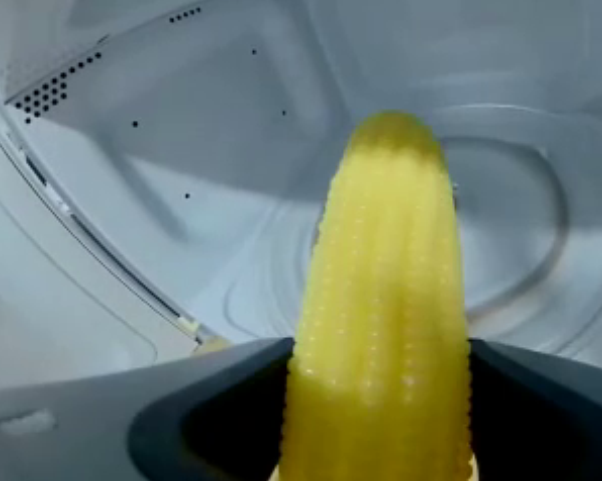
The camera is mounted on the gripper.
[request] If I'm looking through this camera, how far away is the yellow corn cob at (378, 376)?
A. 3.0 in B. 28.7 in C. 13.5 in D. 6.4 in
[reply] A. 3.0 in
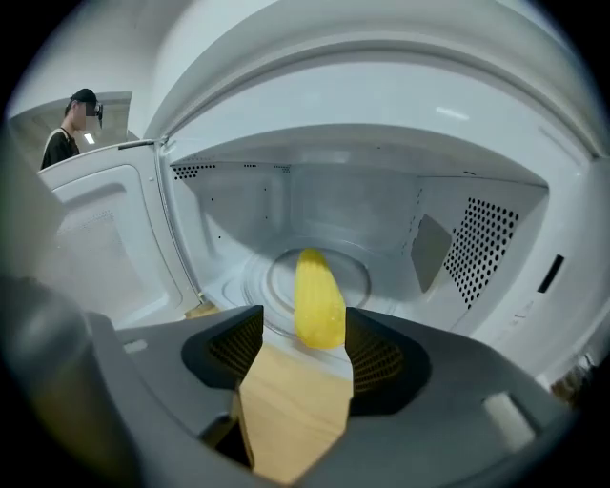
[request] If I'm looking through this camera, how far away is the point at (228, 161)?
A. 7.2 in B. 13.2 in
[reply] A. 7.2 in
